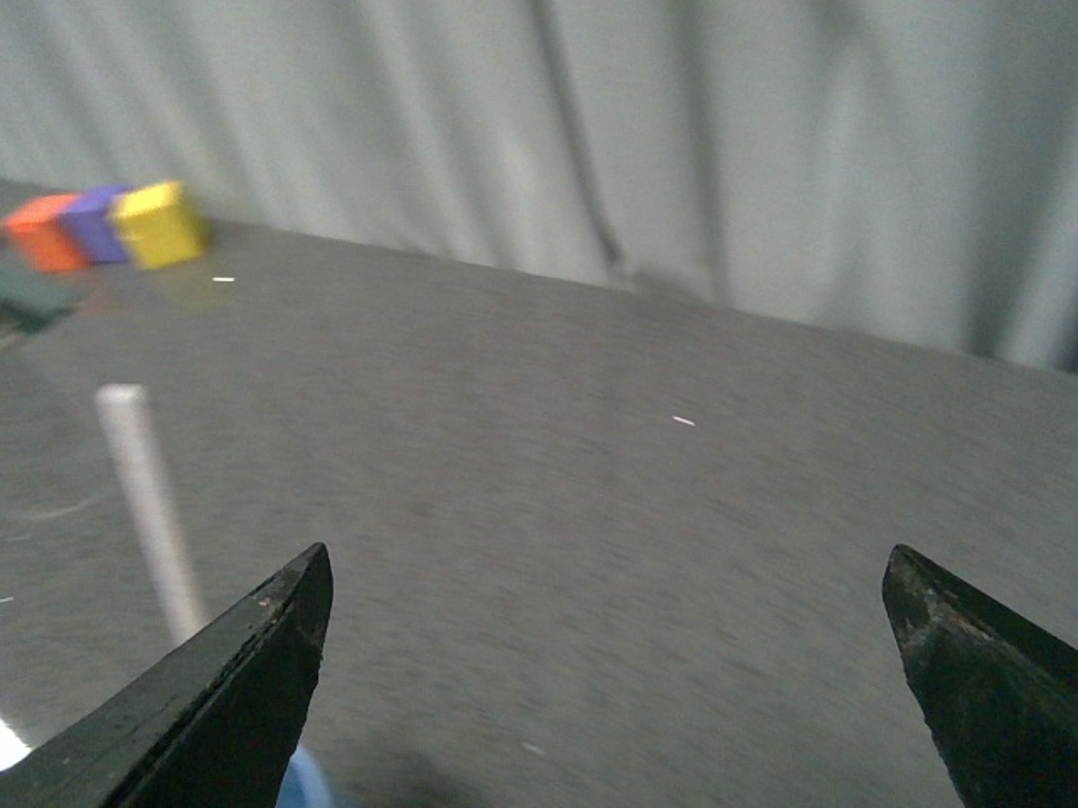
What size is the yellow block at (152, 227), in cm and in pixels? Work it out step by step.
True size ≈ 7.8 cm
Edges: (120, 238), (195, 213)
Apparent size = √((195 - 120)² + (238 - 213)²) = 79 px
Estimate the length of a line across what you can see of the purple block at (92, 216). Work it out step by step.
True size ≈ 7.7 cm
Edges: (92, 260), (93, 189)
Apparent size = √((93 - 92)² + (260 - 189)²) = 71 px
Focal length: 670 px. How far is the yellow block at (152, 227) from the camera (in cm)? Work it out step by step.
Depth = focal length · true size / apparent size = 670 · 7.8 / 79 = 66.2 cm
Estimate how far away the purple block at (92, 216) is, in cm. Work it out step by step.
Depth = focal length · true size / apparent size = 670 · 7.7 / 71 = 72.7 cm
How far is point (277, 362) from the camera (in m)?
0.55
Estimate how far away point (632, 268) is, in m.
0.52
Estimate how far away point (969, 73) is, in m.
0.32
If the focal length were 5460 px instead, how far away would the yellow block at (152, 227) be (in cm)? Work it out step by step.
Depth = focal length · true size / apparent size = 5460 · 7.8 / 79 = 539.1 cm
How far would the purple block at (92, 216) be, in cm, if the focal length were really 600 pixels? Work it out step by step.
Depth = focal length · true size / apparent size = 600 · 7.7 / 71 = 65.1 cm
